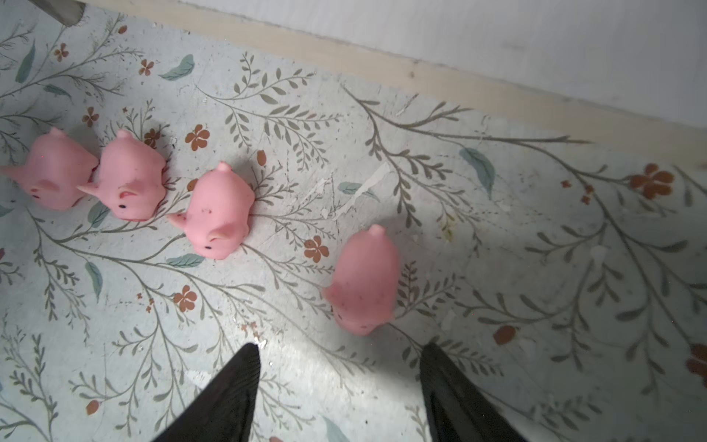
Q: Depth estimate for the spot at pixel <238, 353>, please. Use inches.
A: I'd estimate 3.4 inches.
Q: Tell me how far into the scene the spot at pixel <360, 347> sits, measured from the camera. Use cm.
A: Its depth is about 13.1 centimetres.
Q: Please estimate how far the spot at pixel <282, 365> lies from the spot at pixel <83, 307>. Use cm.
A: About 14.5 centimetres.
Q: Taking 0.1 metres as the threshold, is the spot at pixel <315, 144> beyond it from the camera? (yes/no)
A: yes
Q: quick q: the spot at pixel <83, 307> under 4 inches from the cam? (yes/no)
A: no
